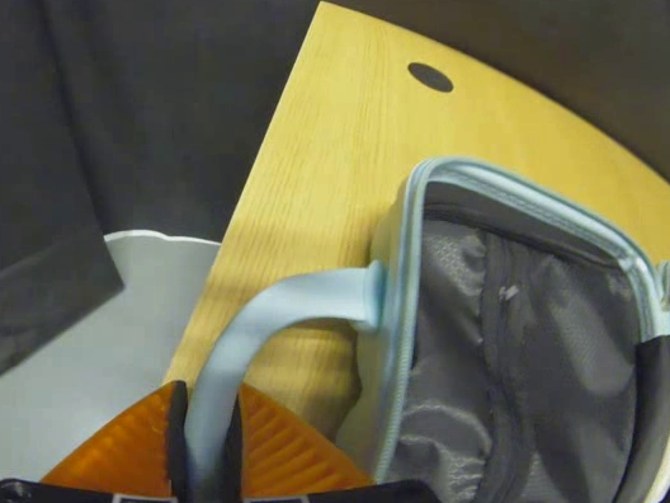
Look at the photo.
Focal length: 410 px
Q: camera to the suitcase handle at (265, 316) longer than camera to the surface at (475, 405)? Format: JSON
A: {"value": false}
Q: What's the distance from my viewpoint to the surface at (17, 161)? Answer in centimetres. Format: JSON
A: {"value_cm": 42.5}
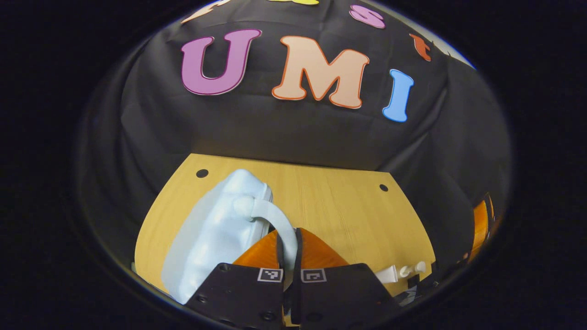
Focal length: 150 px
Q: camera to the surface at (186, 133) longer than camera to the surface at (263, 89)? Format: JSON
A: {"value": true}
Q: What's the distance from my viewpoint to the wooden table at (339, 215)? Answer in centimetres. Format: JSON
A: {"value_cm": 47.0}
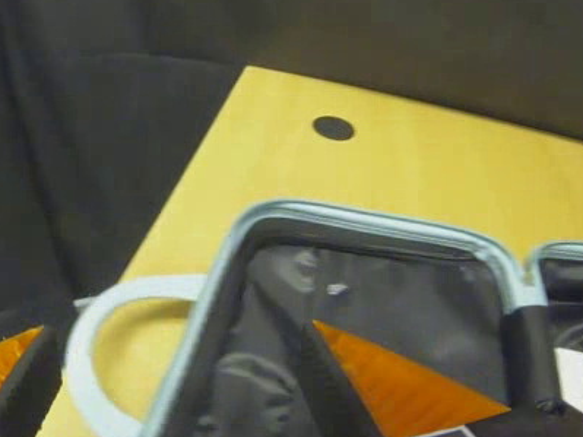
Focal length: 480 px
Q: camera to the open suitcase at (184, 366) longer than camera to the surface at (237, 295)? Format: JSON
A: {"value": false}
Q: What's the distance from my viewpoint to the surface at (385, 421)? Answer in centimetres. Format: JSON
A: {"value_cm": 9.9}
